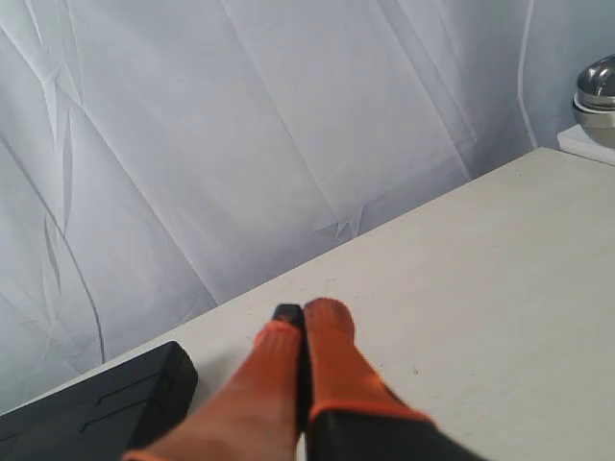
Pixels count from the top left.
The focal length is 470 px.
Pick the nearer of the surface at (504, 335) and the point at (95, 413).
The surface at (504, 335)
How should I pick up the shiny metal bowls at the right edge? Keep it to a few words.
Grip the rim gently
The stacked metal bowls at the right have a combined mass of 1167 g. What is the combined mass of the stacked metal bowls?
The stacked metal bowls have a combined mass of 1167 g.
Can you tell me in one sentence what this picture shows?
An orange and black gripper reaches over a pale tabletop with a black object at the left, shiny metal bowls at the right edge, and white sheeting behind.
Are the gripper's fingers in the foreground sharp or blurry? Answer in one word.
Blurry
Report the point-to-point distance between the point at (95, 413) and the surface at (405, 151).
About 52.5 centimetres
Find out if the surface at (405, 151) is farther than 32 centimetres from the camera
Yes
